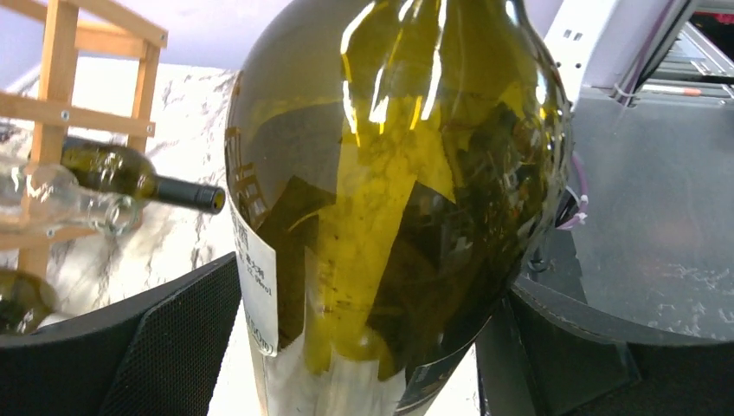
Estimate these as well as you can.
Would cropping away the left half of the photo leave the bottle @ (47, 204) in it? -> No.
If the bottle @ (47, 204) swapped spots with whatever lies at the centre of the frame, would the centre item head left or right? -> Left.
